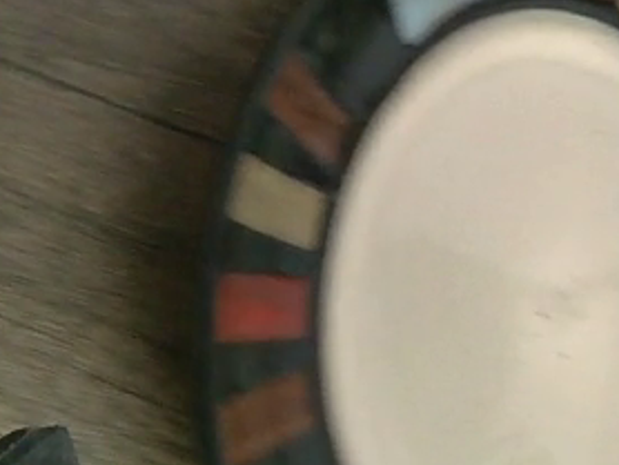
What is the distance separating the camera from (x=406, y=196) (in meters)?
0.20

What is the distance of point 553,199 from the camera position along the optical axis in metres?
0.22

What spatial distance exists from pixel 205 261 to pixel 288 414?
1.44 inches

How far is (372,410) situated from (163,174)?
0.217 feet

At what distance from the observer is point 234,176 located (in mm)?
155

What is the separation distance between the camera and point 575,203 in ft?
0.75

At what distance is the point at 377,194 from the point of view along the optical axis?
0.19 meters

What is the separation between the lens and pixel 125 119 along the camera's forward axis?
0.18 m

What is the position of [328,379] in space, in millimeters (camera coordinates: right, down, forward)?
(4, 30, 182)

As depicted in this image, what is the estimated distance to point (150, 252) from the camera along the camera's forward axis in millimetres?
179

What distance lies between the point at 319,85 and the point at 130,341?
0.06 meters

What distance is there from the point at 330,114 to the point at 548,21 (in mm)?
79

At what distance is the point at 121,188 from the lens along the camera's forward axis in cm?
17.6

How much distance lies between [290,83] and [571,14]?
0.10 m

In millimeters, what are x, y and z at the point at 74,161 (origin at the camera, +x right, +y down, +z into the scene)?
(-44, -14, 172)

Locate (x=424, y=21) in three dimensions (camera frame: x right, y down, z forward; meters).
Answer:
(0.026, -0.047, 0.191)

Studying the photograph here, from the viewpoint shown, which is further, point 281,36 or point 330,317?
point 330,317

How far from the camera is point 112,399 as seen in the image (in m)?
0.17

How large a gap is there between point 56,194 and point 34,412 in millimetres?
39

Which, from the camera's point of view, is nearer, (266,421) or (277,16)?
(266,421)
